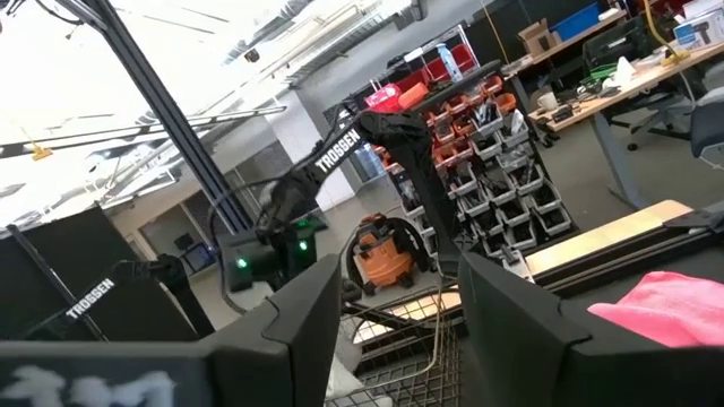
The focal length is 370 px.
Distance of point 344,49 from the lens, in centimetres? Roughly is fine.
482 cm
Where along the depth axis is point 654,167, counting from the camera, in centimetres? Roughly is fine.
250 cm
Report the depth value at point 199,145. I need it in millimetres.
693 mm
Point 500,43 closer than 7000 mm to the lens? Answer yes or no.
Yes
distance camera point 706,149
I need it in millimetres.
1542 mm
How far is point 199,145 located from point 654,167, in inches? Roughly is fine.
116 in
